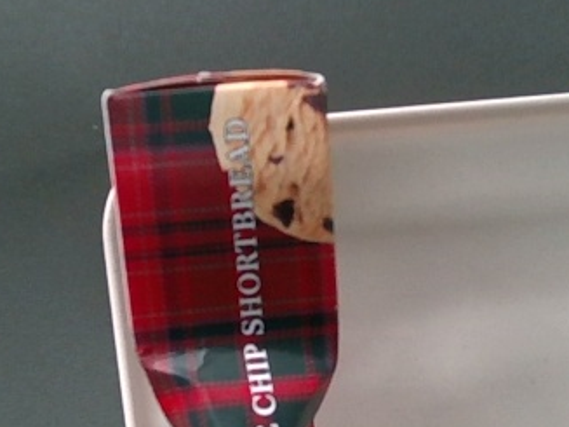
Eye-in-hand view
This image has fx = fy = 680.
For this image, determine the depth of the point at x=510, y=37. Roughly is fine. 24 centimetres
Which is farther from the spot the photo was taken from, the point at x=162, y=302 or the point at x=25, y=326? the point at x=25, y=326
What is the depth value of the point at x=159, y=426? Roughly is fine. 23 centimetres
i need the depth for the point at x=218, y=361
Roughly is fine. 13 centimetres
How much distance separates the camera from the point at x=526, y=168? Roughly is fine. 24 centimetres
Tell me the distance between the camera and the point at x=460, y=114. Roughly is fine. 23 centimetres
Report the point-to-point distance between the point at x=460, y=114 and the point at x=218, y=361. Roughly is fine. 14 centimetres
